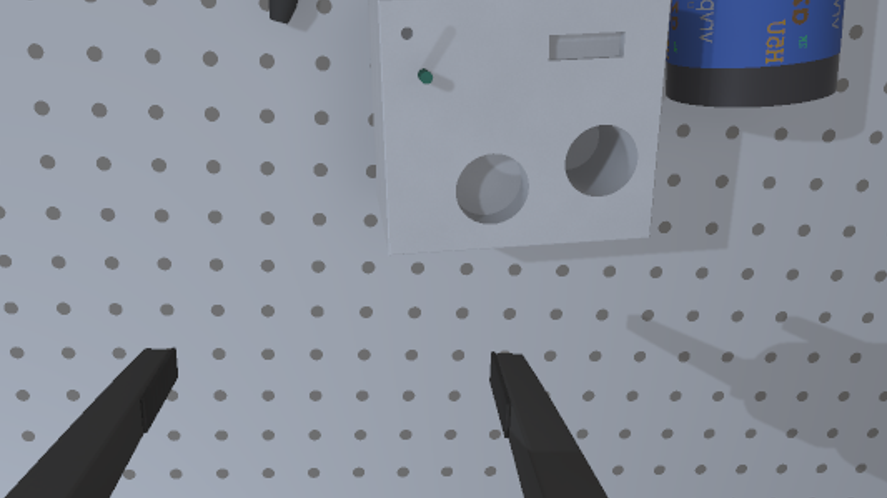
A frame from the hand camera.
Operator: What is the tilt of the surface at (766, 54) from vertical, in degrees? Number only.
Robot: 69
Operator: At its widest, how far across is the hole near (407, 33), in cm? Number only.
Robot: 0.4
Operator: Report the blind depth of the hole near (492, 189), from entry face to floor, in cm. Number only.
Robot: 1.0
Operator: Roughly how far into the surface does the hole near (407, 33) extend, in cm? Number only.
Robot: 0.4
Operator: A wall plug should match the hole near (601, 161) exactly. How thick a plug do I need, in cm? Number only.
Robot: 2.7
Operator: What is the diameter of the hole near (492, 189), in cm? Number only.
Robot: 2.7
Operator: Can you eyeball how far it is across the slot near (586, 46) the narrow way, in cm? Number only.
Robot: 0.9
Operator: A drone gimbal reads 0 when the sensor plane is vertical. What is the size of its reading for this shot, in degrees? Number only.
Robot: 65
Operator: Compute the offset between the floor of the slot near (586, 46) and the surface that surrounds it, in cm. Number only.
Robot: 0.4
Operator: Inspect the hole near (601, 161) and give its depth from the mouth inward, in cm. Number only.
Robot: 3.6
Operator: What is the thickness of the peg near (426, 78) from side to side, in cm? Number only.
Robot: 0.4
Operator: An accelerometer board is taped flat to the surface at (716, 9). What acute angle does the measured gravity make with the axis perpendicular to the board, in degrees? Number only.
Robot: 54
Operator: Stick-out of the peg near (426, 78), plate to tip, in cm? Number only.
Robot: 0.8
